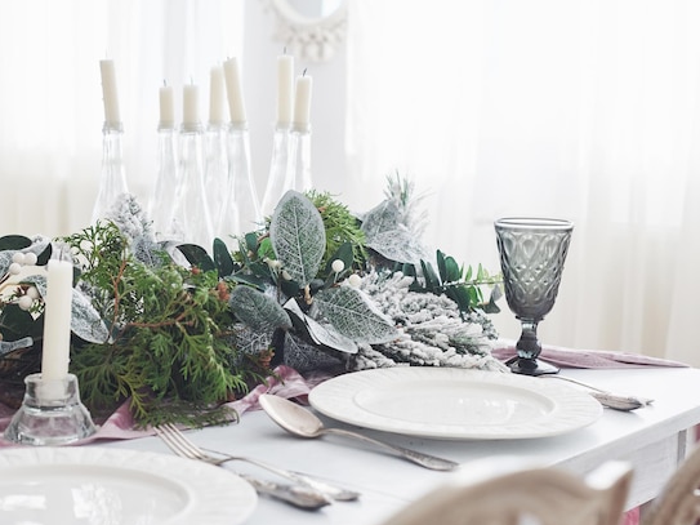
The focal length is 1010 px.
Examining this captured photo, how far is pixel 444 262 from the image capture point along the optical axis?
1321 mm

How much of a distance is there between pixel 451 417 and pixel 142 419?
0.99ft

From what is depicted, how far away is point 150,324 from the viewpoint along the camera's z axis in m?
1.02

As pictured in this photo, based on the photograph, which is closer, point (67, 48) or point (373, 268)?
point (373, 268)

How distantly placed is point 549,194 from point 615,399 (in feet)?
6.35

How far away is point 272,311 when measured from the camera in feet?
3.57

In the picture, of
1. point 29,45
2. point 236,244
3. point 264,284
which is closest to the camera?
point 264,284

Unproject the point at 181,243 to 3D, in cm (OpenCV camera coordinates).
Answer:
(-20, -2, 117)

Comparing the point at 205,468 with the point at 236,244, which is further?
the point at 236,244

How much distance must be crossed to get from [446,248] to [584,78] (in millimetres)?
713

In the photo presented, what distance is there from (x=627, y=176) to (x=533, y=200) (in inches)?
12.9

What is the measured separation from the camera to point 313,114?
12.3 ft

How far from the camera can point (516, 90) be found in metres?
3.06

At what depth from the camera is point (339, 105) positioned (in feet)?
12.1

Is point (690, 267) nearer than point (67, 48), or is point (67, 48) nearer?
point (690, 267)

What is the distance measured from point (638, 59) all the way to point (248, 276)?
1894 mm

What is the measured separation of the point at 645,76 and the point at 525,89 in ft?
1.36

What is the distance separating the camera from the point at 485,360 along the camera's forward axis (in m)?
1.20

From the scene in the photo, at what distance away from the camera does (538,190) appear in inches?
119

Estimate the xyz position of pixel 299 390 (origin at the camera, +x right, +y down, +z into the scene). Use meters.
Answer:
(-0.05, 0.14, 1.10)

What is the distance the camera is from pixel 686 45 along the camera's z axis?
8.66ft

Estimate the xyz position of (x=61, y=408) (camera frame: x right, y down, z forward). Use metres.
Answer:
(-0.26, 0.13, 0.90)

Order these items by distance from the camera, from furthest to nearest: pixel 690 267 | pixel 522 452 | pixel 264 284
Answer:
pixel 690 267 > pixel 264 284 > pixel 522 452
